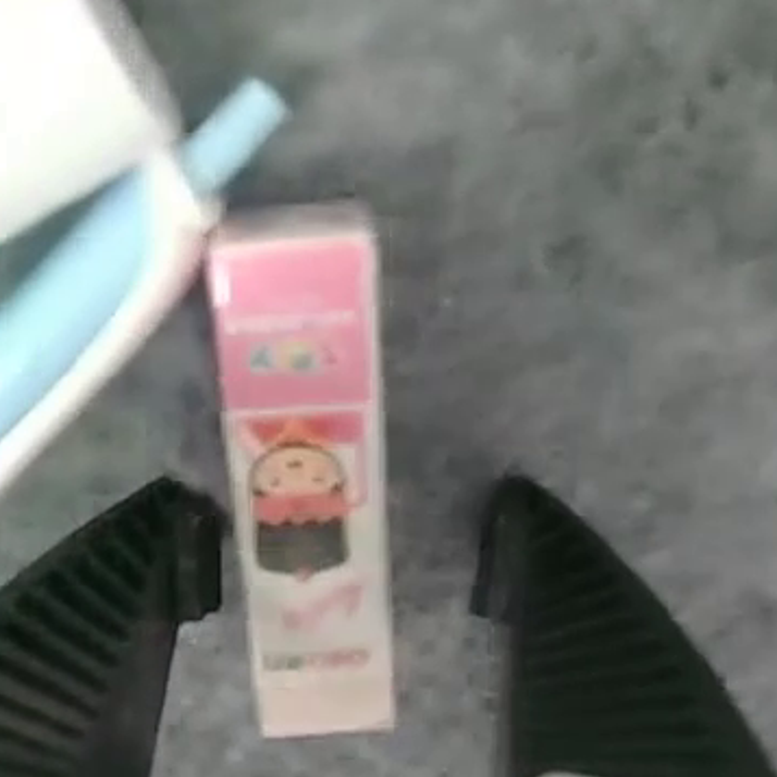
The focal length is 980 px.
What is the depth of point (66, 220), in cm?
11.2
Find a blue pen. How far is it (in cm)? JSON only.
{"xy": [20, 379], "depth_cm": 10.7}
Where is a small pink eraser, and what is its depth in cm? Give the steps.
Position in the image: (292, 270)
Endpoints: (230, 473), (384, 467)
Apparent size = sqrt((384 - 230)^2 + (473 - 467)^2) = 154 px
True size: about 1.7 cm
Depth = focal length * true size / apparent size = 980 * 1.7 / 154 = 10.8 cm
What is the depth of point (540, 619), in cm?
10.1
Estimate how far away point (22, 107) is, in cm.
9.0
